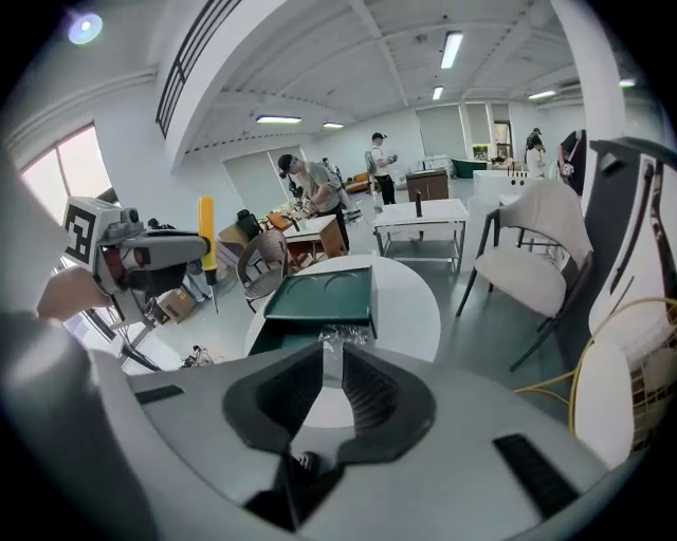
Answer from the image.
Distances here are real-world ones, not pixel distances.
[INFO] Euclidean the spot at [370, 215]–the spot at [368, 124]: 380.1 cm
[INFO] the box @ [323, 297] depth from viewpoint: 34.3 cm
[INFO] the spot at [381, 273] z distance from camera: 45.9 cm
